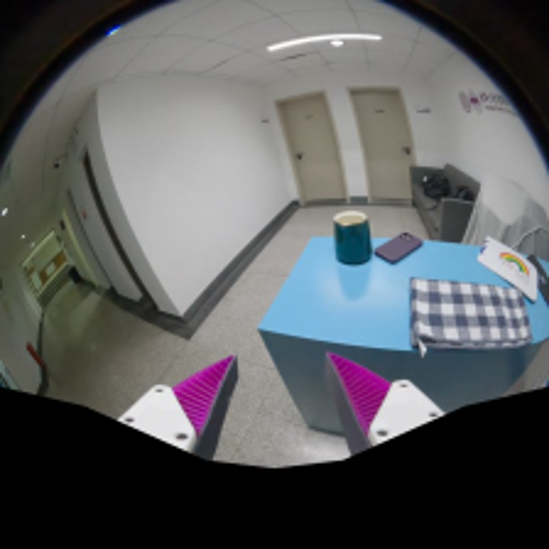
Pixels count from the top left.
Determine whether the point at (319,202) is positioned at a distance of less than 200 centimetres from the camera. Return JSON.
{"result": false}
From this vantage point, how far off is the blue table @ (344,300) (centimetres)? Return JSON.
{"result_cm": 45.4}
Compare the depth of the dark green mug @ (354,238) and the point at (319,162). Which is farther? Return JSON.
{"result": "point at (319,162)"}
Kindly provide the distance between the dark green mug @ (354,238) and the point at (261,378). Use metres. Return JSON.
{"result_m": 1.141}
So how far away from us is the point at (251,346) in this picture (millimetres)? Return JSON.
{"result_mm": 1545}
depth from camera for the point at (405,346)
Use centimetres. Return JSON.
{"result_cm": 31.5}
